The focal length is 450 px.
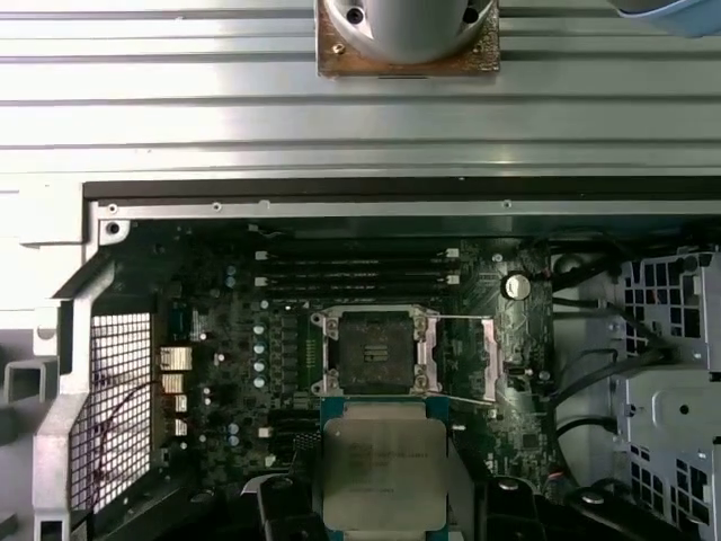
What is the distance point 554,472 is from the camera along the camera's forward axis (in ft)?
1.129

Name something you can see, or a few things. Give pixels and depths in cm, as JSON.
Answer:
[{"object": "green motherboard", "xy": [227, 339], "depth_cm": 35.5}, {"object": "open metal-framed socket", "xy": [374, 351], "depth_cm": 35.4}]

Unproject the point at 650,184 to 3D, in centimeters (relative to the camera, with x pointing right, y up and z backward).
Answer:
(14.0, 4.3, -21.1)

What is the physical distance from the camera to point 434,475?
150 mm

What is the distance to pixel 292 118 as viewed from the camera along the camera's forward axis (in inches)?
15.22

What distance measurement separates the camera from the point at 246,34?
1.278ft

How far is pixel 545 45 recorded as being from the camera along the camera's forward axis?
1.281 ft

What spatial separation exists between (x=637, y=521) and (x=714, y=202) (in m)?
0.181

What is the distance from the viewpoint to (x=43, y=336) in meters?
0.222

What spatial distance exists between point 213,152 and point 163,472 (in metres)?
0.258

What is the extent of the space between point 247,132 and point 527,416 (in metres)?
0.332

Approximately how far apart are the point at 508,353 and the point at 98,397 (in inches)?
11.25

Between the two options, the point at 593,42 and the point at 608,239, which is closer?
the point at 608,239

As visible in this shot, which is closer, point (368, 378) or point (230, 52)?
point (368, 378)

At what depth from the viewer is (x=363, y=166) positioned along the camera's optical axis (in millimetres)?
385

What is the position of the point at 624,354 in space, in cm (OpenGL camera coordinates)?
(21.6, -6.4, -36.0)

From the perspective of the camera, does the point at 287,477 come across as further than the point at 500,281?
No

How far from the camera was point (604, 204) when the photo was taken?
21.1cm
